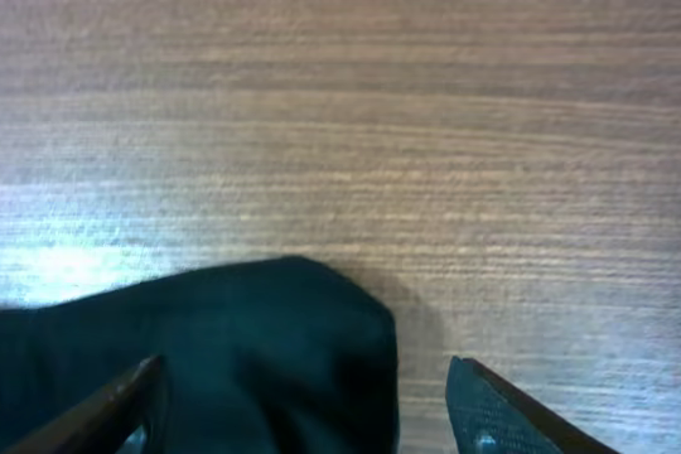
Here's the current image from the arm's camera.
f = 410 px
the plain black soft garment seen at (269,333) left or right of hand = left
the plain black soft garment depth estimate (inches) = 6
